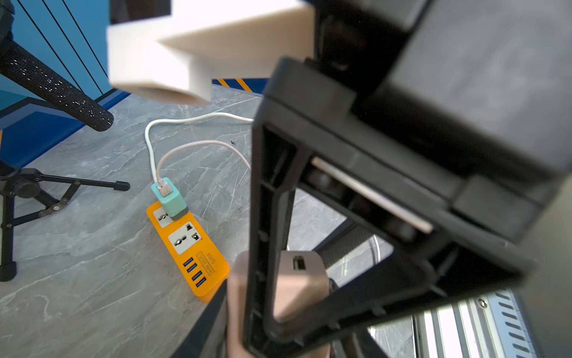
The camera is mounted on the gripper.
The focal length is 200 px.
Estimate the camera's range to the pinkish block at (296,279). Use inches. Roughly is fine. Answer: Approx. 3 inches.
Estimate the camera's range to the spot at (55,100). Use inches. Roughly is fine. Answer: Approx. 11 inches.
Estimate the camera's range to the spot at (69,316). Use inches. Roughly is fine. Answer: Approx. 10 inches.
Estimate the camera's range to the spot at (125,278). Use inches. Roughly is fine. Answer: Approx. 11 inches.
